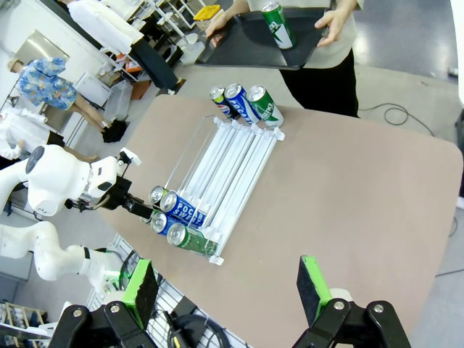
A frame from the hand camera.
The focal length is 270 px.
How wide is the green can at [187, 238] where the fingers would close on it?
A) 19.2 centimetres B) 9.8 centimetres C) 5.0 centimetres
C
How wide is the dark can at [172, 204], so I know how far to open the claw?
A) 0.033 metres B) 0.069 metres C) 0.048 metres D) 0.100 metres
C
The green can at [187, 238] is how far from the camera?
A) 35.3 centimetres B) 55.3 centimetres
B
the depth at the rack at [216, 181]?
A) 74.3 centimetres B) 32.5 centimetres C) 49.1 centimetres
A
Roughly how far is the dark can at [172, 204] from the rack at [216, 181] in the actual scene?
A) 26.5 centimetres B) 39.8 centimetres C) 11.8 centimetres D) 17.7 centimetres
D
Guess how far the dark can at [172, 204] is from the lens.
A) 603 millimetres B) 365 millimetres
A
